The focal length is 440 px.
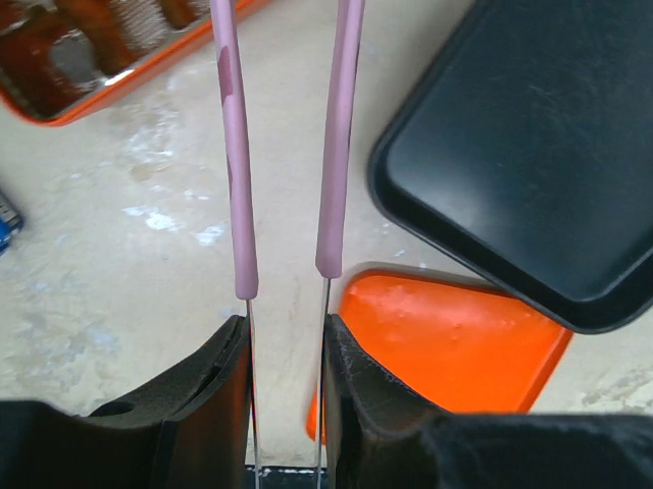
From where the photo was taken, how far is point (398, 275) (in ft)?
1.074

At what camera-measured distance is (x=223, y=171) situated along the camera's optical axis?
290 millimetres

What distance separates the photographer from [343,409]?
0.073 metres

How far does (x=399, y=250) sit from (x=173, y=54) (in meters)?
0.195

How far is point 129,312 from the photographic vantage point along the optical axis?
0.338 metres

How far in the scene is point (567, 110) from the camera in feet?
0.923

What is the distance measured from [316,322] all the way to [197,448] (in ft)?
0.938

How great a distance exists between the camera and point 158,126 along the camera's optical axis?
0.902 ft

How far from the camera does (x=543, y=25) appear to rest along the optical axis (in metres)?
0.259

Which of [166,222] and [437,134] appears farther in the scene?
[166,222]

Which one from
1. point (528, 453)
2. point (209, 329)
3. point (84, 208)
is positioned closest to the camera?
point (528, 453)

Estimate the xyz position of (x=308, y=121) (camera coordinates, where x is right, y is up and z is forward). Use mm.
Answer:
(-12, 78, 278)

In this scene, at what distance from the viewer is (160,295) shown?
1.088 feet

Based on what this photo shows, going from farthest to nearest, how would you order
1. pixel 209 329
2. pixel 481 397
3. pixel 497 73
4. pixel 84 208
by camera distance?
pixel 481 397, pixel 209 329, pixel 84 208, pixel 497 73

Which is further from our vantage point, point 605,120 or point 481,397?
point 481,397

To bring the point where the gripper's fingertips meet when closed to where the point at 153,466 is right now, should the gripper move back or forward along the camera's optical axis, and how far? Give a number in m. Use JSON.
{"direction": "back", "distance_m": 0.099}

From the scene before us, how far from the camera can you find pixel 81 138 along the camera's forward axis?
0.276 metres

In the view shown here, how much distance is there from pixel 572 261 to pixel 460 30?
0.194 metres

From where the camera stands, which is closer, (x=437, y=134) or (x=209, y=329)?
(x=437, y=134)

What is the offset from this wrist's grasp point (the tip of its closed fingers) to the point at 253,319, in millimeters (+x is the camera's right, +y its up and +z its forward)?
(-45, -33, 198)

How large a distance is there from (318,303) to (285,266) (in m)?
0.041

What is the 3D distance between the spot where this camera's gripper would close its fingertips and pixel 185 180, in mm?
180

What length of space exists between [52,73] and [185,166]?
0.290ft

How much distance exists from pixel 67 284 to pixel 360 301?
223 mm

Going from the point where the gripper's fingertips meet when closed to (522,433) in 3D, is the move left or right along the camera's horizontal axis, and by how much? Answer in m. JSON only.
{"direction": "right", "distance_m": 0.027}

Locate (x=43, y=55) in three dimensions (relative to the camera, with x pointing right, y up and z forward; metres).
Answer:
(-0.148, 0.099, 0.223)

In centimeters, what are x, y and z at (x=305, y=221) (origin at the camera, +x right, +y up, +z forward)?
(-1.5, 1.6, 30.9)
